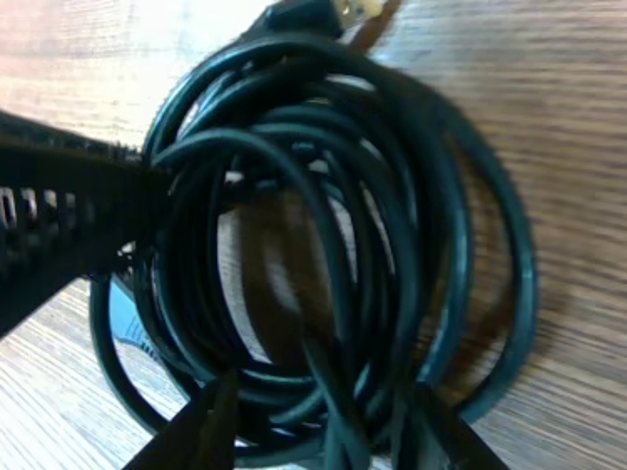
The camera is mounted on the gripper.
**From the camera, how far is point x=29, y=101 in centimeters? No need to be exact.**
Looks like 29 cm.

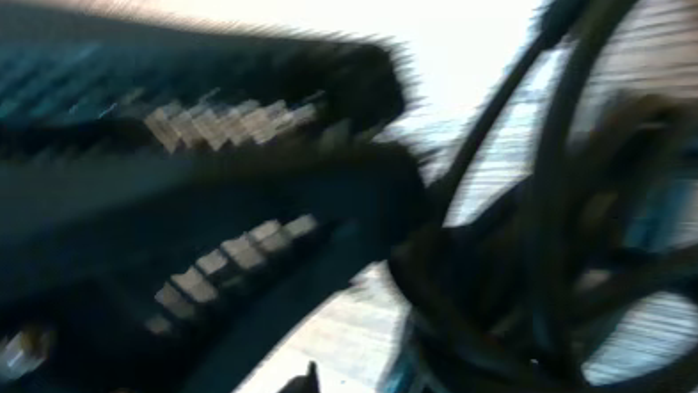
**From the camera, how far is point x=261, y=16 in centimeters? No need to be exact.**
Looks like 29 cm.

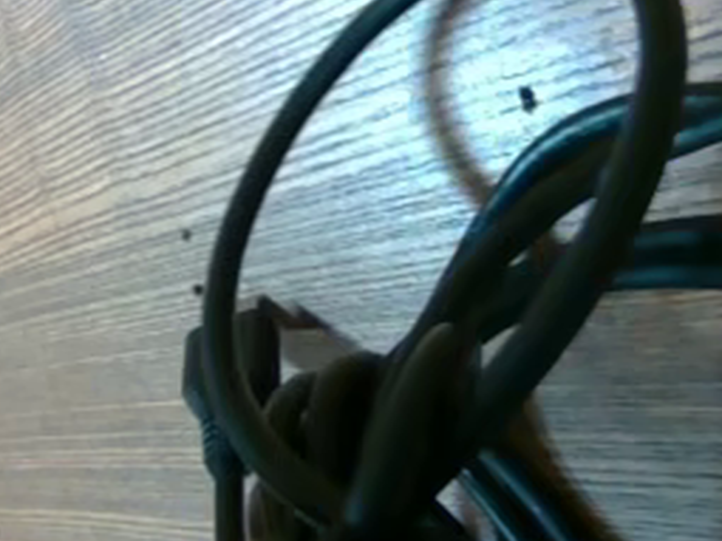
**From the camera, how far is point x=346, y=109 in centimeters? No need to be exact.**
Looks like 19 cm.

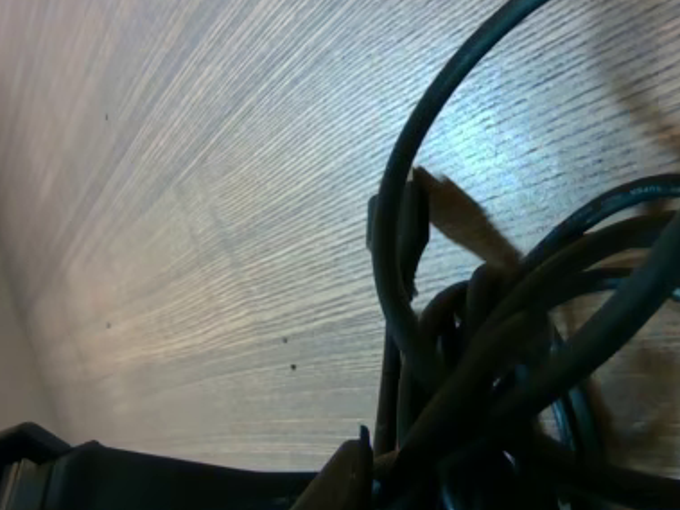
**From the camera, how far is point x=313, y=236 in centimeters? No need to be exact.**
Looks like 26 cm.

